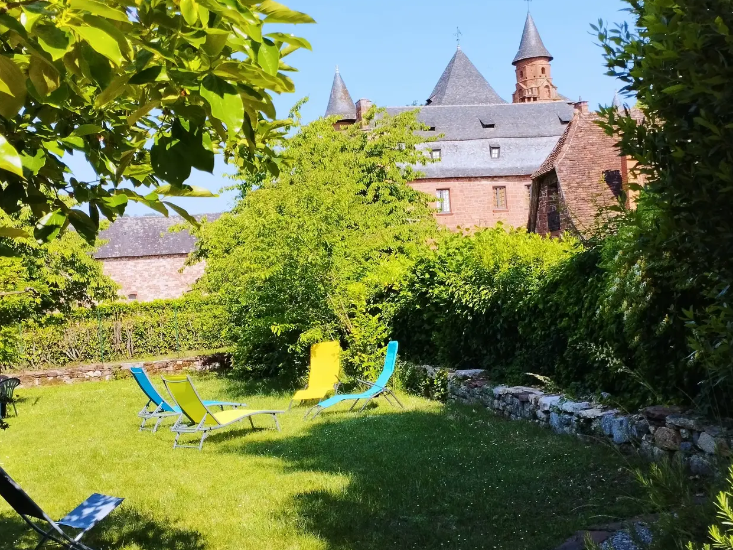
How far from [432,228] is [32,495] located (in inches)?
909

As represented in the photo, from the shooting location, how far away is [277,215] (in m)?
15.0

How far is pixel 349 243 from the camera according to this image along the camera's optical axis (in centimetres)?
1509

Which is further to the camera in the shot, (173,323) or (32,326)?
(173,323)

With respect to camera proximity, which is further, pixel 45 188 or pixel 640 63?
pixel 640 63

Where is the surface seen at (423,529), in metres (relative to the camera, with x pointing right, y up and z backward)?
(0.39, -1.76, -5.68)

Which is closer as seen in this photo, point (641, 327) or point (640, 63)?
point (640, 63)

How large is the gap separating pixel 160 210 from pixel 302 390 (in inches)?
447

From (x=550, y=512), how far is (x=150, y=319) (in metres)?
19.8

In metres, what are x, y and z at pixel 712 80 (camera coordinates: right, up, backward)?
(1.57, 0.88, -3.75)

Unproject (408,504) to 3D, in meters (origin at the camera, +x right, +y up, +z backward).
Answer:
(0.32, -1.76, -6.33)

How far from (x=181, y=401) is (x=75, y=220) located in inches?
301

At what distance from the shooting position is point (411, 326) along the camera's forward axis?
48.6ft

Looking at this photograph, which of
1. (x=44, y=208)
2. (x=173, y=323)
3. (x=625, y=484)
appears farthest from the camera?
(x=173, y=323)

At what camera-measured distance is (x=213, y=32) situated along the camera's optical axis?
1572 mm

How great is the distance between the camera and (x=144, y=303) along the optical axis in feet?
83.0

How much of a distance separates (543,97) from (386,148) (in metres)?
48.3

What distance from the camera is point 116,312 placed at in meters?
23.4

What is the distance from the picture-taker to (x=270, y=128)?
2737 millimetres

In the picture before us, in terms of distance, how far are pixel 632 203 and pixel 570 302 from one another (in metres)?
11.6

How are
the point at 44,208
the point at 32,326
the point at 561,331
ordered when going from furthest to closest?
1. the point at 32,326
2. the point at 561,331
3. the point at 44,208

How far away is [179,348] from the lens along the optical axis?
24380 mm

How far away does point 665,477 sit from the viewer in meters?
3.08
